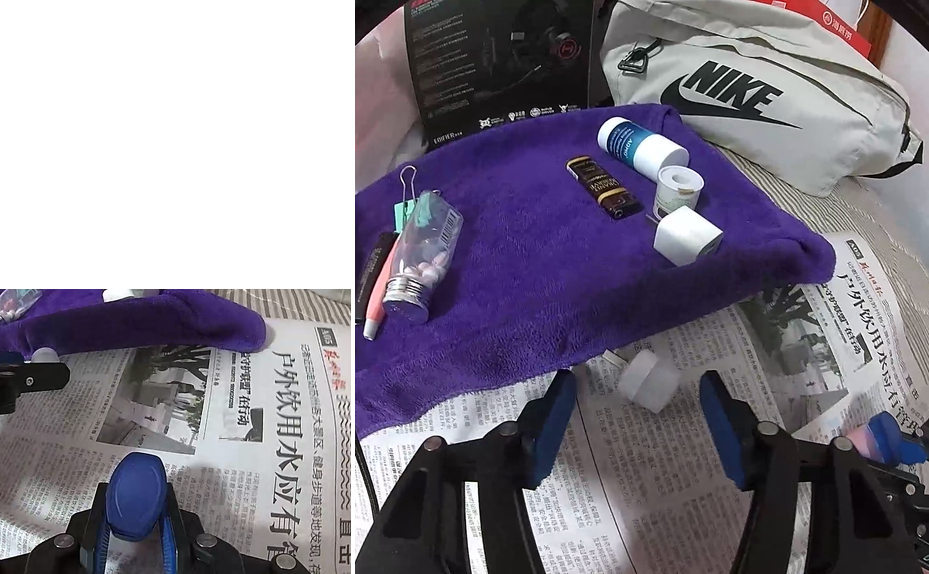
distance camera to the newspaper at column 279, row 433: 5.4 inches
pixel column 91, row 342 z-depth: 7.5 inches
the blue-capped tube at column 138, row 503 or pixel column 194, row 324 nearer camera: the blue-capped tube at column 138, row 503
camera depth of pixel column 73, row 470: 5.5 inches
